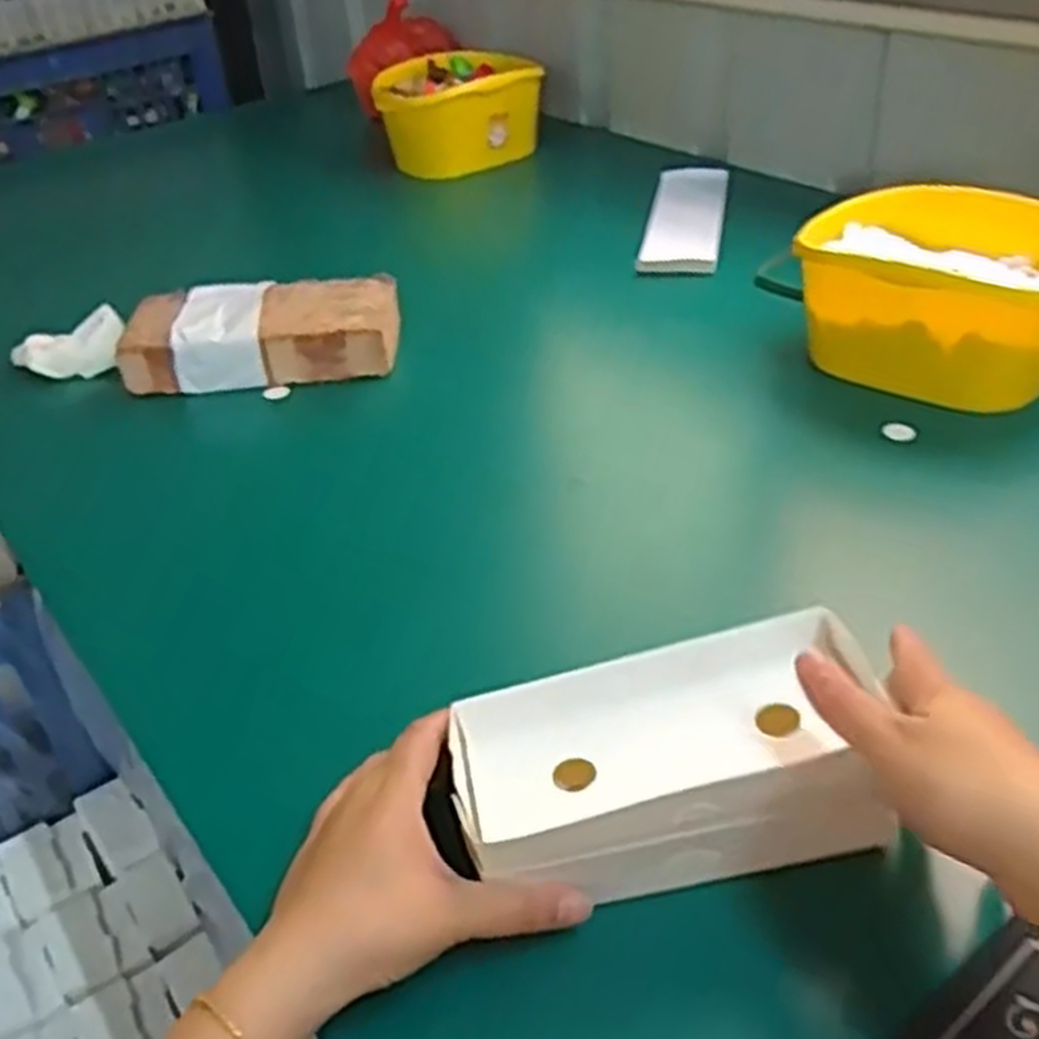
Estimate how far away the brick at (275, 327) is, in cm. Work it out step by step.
Edge pixels: (118, 345), (400, 325)
Real size ~ 24.6 cm
Apparent size = sqrt((400 - 118)**2 + (345 - 325)**2) = 283 px
Focal length ~ 1040 px
Depth = focal length * real size / apparent size = 1040 * 24.6 / 283 = 90.4 cm
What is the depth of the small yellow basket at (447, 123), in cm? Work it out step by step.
Edge pixels: (372, 101), (540, 101)
Real size ~ 21.4 cm
Apparent size = 540 - 372 = 168 px
Depth = focal length * real size / apparent size = 1040 * 21.4 / 168 = 132.5 cm
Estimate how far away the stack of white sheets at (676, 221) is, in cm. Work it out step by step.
Edge pixels: (683, 167), (683, 274)
Real size ~ 11.5 cm
Apparent size = 274 - 167 = 107 px
Depth = focal length * real size / apparent size = 1040 * 11.5 / 107 = 111.8 cm
